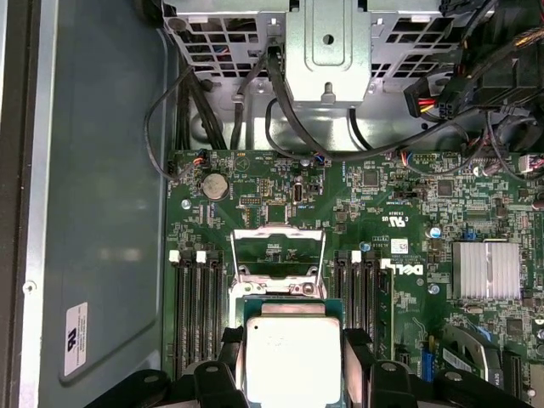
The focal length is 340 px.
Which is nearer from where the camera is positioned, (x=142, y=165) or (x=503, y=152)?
(x=142, y=165)

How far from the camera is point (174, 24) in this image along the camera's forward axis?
0.205 metres

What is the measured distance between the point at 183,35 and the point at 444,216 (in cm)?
23.1

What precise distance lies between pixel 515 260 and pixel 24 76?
0.309 metres

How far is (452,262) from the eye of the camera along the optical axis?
10.22 inches

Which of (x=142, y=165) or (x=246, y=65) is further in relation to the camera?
(x=246, y=65)

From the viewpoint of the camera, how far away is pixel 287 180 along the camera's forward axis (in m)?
0.268

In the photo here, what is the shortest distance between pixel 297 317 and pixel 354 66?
139 mm

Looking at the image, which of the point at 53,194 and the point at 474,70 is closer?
the point at 53,194

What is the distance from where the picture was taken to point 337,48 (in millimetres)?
189

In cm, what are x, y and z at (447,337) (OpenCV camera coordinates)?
(12.1, 8.9, 23.0)

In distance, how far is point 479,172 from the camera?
26.3 centimetres

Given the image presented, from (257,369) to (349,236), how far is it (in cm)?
14.8

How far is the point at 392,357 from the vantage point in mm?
234

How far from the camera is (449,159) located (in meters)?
0.264

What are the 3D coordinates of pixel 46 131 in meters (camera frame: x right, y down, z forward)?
(-0.083, -0.029, 0.123)

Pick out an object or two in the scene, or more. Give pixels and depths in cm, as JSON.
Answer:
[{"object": "finned heatsink", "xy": [487, 269], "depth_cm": 24.6}, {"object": "cpu cover", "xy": [277, 246], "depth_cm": 26.5}, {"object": "green motherboard", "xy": [382, 204], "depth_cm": 26.4}]

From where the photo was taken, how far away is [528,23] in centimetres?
18.5
